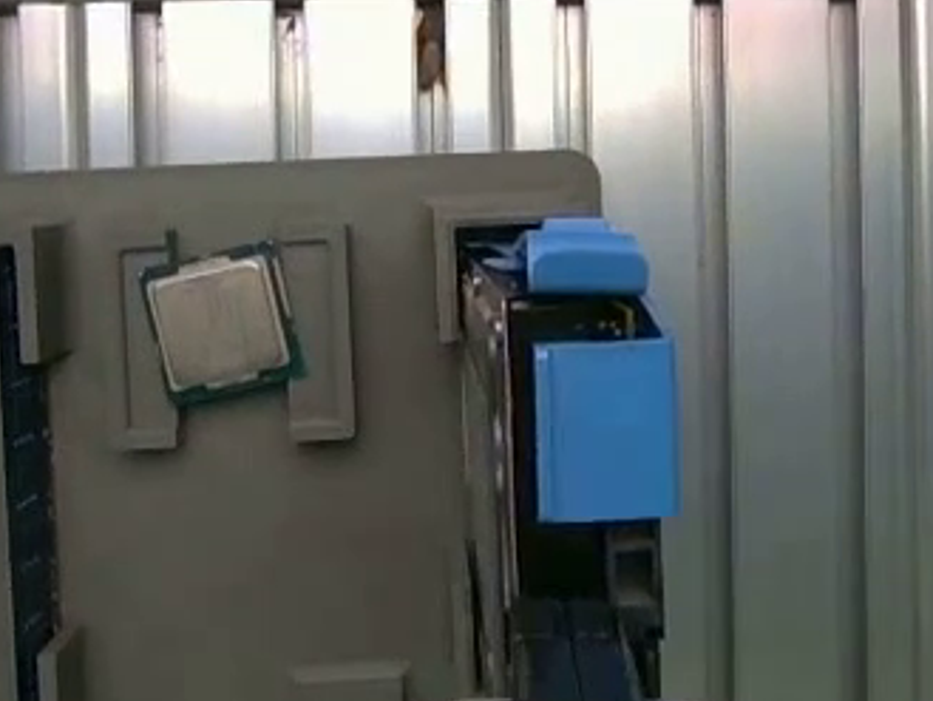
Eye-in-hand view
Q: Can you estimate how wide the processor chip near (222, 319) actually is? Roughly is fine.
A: around 4 centimetres
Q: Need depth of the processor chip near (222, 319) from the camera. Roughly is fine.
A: around 30 centimetres
